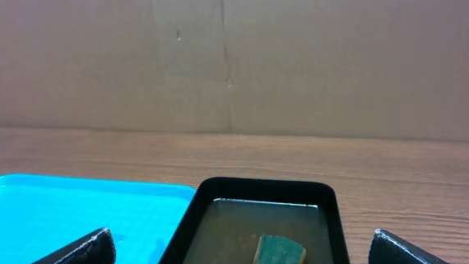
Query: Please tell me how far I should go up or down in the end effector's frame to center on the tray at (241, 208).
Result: 17.4cm down
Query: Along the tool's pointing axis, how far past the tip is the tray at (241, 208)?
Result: 24.5cm
